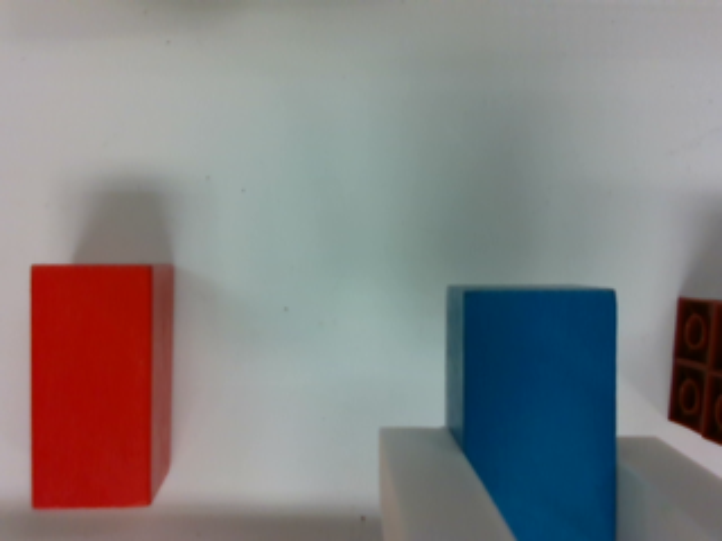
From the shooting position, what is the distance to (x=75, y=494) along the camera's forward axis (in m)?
0.162

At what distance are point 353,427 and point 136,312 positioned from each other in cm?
6.8

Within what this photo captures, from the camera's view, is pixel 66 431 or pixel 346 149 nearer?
pixel 66 431

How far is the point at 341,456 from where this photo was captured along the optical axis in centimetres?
19.3

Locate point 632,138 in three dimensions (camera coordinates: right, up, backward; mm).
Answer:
(77, 37, -198)

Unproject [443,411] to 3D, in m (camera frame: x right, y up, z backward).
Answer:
(0.023, -0.040, -0.194)

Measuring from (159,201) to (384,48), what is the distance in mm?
76

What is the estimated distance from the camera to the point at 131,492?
16.3 centimetres

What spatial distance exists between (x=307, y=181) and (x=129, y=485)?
0.294 feet

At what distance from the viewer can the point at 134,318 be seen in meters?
0.163

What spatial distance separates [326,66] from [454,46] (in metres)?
0.037

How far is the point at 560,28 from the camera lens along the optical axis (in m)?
0.197

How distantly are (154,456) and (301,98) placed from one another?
0.333 feet

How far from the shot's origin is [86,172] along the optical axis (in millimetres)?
189

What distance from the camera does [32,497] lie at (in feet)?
0.532

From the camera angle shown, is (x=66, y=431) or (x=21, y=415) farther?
(x=21, y=415)

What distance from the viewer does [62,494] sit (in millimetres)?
162

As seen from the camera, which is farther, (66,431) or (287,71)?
(287,71)

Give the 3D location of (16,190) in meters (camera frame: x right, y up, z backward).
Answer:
(-0.093, 0.021, -0.187)

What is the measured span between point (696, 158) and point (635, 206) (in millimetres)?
22

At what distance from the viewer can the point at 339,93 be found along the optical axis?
19.3 cm
